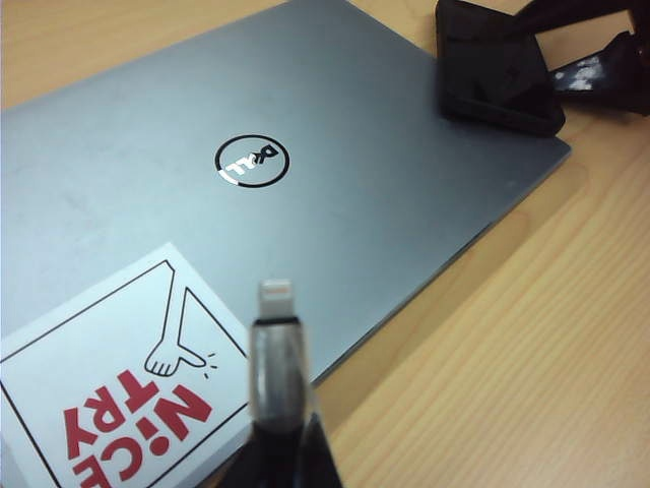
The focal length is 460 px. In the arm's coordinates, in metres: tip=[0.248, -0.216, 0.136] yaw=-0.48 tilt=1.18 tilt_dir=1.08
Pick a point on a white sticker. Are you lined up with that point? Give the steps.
White sticker: at (125, 383)
Where the gripper would land if lowered vertically: (288, 430)
Error right in the picture ≈ -0.069 m
Error up in the picture ≈ 0.040 m
Picture right, in the arm's axes = (cos(yaw), sin(yaw)) = (cos(-0.48), sin(-0.48)) = (0.887, -0.462)
Picture up, in the arm's axes = (-sin(yaw), cos(yaw)) = (0.462, 0.887)
Move = error right · picture right + error up · picture up = -0.069 · (0.887, -0.462) + 0.040 · (0.462, 0.887) = (-0.043, 0.067) m
New position = tip + move = (0.248, -0.216) + (-0.043, 0.067) = (0.205, -0.149) m
Distance to move = √((-0.043)² + 0.067²) = 0.080 m
Lined up (within 0.02 m)? 0.080 ≥ 0.02, so no
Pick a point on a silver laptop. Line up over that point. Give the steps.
Silver laptop: at (280, 144)
Where the gripper would land if lowered vertically: (288, 430)
Error right in the picture ≈ -0.021 m
Error up in the picture ≈ 0.179 m
Picture right, in the arm's axes = (cos(yaw), sin(yaw)) = (cos(-0.48), sin(-0.48)) = (0.887, -0.462)
Picture up, in the arm's axes = (-sin(yaw), cos(yaw)) = (0.462, 0.887)
Move = error right · picture right + error up · picture up = -0.021 · (0.887, -0.462) + 0.179 · (0.462, 0.887) = (0.064, 0.168) m
New position = tip + move = (0.248, -0.216) + (0.064, 0.168) = (0.312, -0.048) m
Distance to move = √(0.064² + 0.168²) = 0.180 m
Already lined up (within 0.02 m)? 0.180 ≥ 0.02, so no
